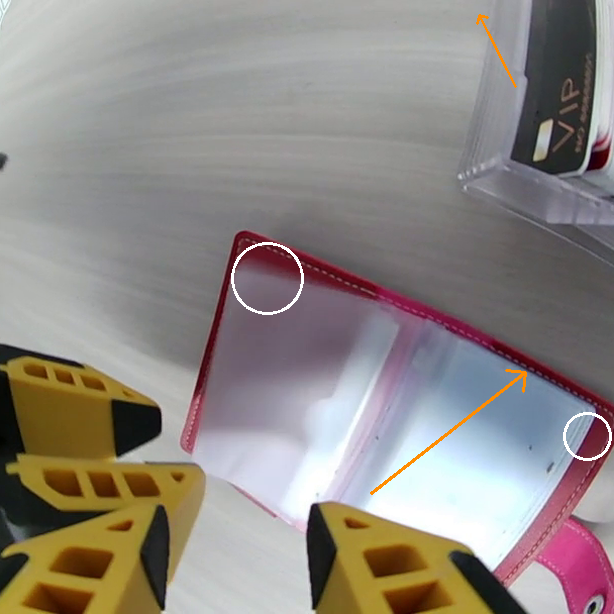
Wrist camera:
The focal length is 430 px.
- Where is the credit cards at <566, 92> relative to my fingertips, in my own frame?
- Roughly 71 mm to the right, 100 mm up and 21 mm forward.
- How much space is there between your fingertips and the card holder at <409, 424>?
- Close to 66 mm.
